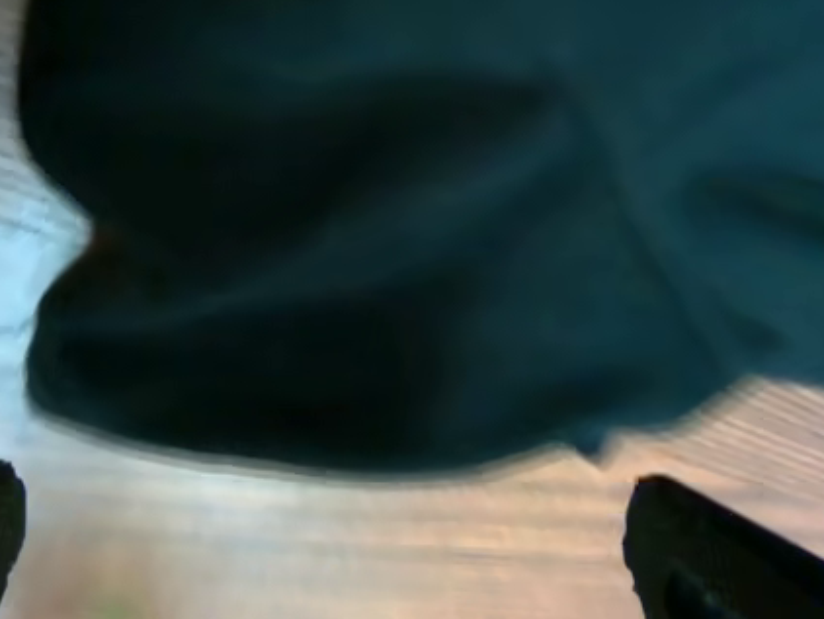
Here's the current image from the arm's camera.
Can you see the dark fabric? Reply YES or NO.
YES.
